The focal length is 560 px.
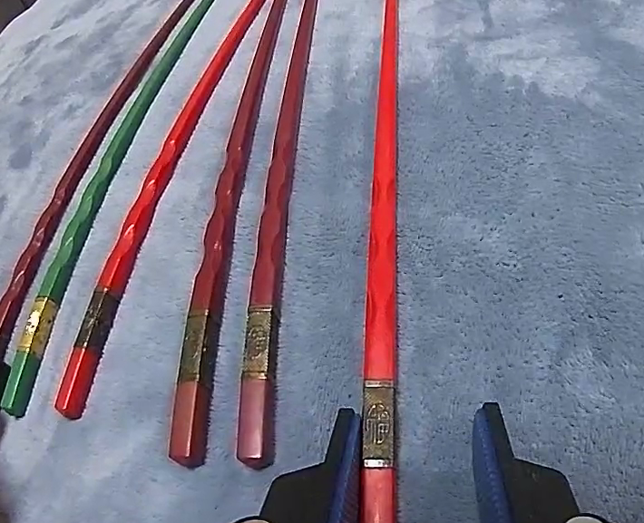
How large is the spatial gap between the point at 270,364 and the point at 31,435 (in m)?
0.08

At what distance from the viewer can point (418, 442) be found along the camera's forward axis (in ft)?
0.38

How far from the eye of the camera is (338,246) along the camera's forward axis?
0.15m

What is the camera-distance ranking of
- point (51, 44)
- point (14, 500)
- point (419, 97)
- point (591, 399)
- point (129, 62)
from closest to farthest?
point (591, 399) → point (14, 500) → point (419, 97) → point (129, 62) → point (51, 44)

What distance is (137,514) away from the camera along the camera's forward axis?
126 mm

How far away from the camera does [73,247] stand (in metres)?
0.18

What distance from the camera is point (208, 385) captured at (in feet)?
0.45

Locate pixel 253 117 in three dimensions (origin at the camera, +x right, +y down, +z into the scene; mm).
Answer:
(-25, -50, 192)

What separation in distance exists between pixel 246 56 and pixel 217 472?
0.533ft

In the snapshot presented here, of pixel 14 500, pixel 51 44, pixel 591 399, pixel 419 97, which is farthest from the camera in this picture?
pixel 51 44

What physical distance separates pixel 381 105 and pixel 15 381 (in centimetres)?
14.8

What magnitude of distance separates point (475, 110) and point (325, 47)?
72mm

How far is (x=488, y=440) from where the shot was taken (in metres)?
0.10

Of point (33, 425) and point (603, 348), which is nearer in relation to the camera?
point (603, 348)

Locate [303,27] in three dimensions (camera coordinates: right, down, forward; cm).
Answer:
(-1.0, -9.6, 21.8)

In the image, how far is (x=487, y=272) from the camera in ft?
0.44

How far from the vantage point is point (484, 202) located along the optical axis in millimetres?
146

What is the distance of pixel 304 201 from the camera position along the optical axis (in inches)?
6.48

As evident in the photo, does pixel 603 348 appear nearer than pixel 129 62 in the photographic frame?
Yes

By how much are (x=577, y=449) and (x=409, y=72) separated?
136mm

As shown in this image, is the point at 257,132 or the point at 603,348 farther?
the point at 257,132

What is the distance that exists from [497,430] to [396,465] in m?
0.03

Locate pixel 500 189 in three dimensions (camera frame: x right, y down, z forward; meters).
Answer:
(0.048, -0.020, 0.146)
